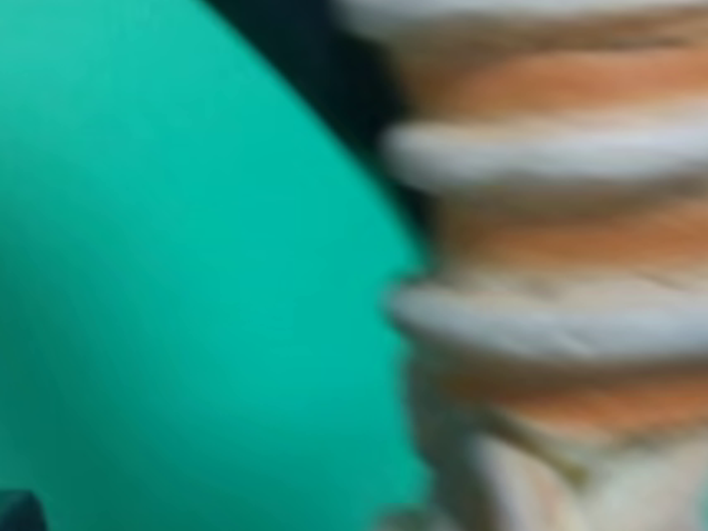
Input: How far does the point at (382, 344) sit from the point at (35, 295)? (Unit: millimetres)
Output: Roughly 122 millimetres.
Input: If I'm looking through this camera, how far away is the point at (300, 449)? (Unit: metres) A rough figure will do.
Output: 0.35 metres or so.
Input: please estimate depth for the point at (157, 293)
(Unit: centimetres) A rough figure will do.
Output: Roughly 36 centimetres from the viewpoint.
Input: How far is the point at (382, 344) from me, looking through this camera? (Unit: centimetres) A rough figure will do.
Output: The camera is 37 centimetres from the point at (382, 344).
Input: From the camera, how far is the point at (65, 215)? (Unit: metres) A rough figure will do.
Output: Roughly 0.36 metres from the viewpoint.
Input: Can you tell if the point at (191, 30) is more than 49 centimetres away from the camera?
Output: No
